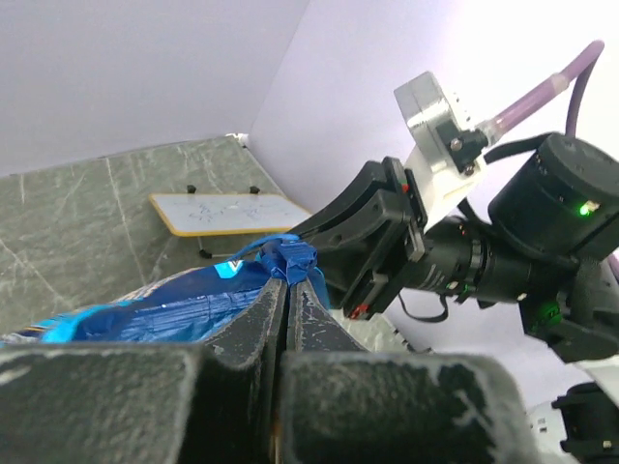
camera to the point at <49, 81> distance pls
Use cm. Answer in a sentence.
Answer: Looking through the camera, the point at <49, 81> is about 58.1 centimeters away.
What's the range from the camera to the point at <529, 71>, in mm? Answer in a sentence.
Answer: From where the picture was taken, the point at <529, 71> is about 562 millimeters away.
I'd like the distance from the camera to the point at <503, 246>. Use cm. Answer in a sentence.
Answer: From the lens, the point at <503, 246> is about 24.9 centimeters away.
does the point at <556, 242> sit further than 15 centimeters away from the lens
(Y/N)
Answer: Y
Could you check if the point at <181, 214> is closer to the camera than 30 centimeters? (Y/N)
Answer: N
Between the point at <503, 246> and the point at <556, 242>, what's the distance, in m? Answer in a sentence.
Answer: The point at <503, 246> and the point at <556, 242> are 0.031 meters apart.
